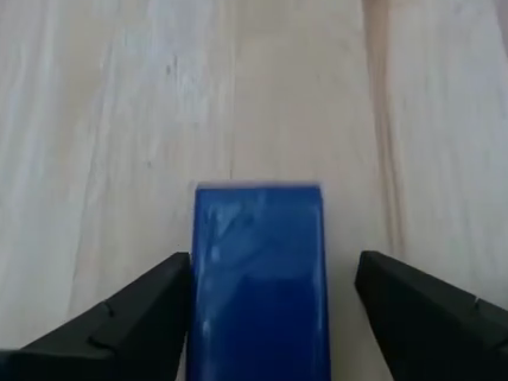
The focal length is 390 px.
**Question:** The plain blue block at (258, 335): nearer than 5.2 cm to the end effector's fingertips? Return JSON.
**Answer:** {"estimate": true}

